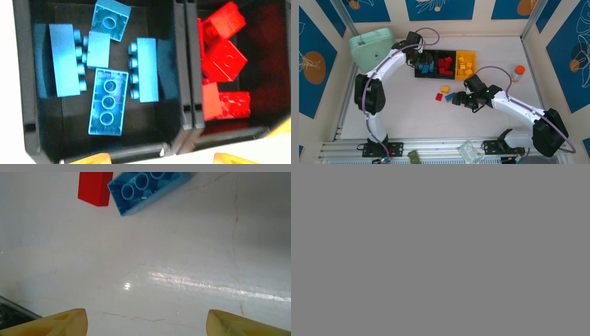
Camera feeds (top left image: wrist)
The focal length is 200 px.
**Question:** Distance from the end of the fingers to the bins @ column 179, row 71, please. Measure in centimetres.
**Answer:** 8.2 centimetres

